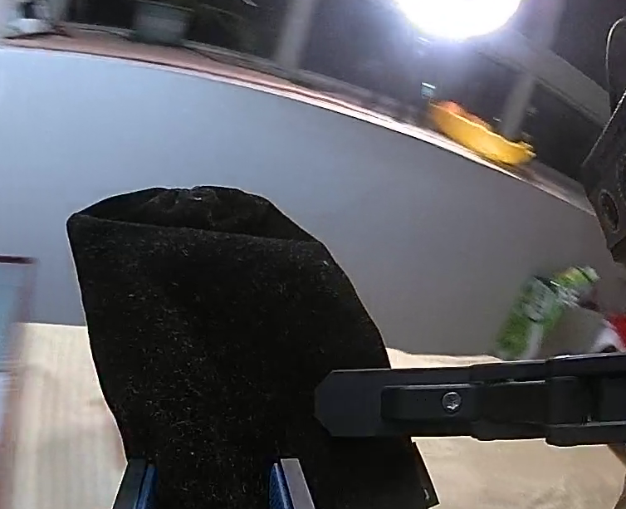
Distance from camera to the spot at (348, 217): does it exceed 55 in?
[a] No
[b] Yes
[a] No
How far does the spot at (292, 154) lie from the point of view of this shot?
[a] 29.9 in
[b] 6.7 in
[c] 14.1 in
[a] 29.9 in
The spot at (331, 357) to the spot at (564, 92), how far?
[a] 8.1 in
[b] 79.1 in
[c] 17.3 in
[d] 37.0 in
[b] 79.1 in
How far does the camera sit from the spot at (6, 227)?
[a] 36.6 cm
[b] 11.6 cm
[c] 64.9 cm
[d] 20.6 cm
[c] 64.9 cm
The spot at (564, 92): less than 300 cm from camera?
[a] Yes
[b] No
[a] Yes
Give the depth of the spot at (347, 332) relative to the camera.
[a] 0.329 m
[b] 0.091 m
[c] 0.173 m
[c] 0.173 m
